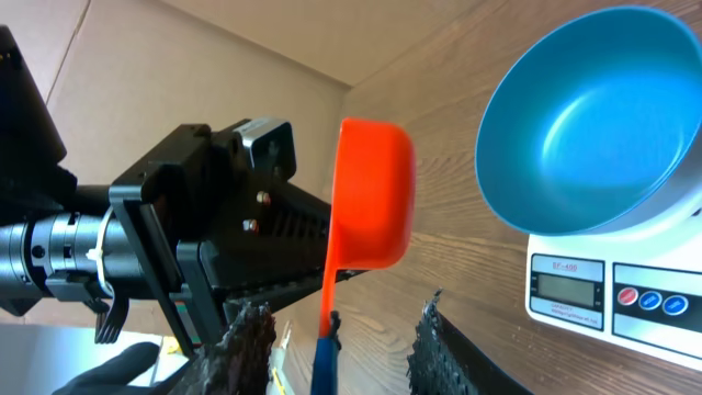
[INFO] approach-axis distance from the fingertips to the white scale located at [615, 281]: 6.0 in
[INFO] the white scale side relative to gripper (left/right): Right
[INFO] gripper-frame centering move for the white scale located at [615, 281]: Right by 8.2 in, down by 4.1 in
